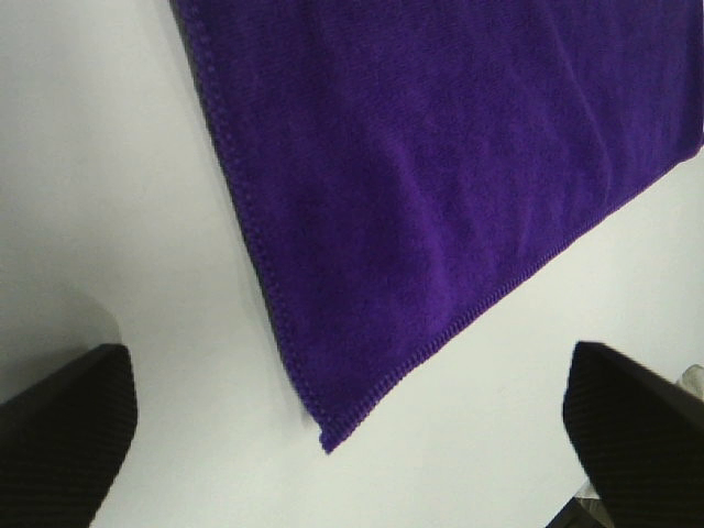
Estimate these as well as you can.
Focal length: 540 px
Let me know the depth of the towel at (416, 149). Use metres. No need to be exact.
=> 0.18 meters.
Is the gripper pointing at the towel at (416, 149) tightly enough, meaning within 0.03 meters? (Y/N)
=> N.
